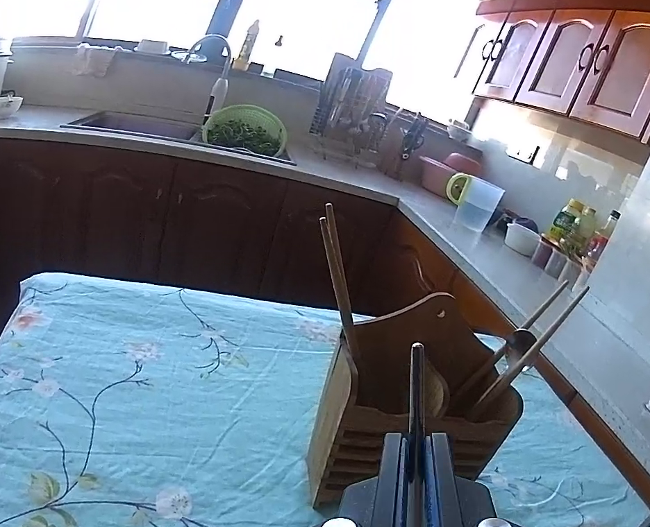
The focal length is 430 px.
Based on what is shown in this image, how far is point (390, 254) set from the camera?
1.348 metres

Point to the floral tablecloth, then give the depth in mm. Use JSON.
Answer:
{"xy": [98, 419], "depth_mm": 334}

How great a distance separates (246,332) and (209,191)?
840mm

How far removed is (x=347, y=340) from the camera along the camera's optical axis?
303 mm

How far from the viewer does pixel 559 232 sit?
126.5 cm

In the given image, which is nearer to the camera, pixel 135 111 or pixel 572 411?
pixel 572 411

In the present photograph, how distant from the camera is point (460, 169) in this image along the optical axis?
1677 millimetres

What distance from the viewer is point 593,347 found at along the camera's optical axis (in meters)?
0.696

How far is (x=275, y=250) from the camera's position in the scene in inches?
54.68

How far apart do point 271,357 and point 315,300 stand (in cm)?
100.5

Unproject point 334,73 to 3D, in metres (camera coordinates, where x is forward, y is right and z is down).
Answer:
(1.567, 0.004, -0.750)

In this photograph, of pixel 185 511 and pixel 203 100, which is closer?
pixel 185 511

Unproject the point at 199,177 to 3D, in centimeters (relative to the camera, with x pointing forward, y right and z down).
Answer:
(123.7, -38.2, -26.4)

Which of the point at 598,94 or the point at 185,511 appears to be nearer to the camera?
the point at 185,511

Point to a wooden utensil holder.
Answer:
(378,428)

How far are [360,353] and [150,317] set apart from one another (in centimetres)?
30.0

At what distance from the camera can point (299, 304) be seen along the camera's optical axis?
149.3 cm

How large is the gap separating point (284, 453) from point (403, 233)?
1011mm

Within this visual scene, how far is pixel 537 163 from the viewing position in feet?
5.070
